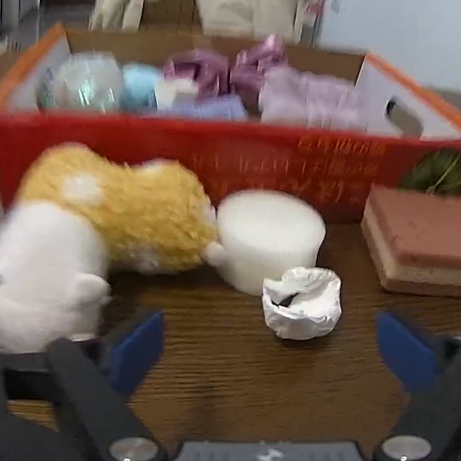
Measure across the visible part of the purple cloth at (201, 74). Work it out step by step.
True size ≈ 6.1 cm
Edge pixels: (163, 74), (228, 74)
Size in the image = 228 - 163 = 65 px
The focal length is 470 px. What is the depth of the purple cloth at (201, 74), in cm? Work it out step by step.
Distance from the camera = focal length * true size / size in the image = 470 * 6.1 / 65 = 44.1 cm
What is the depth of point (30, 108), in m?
0.281
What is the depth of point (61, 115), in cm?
23.2
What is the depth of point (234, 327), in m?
0.220
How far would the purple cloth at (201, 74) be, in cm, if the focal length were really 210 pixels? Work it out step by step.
Distance from the camera = focal length * true size / size in the image = 210 * 6.1 / 65 = 19.7 cm
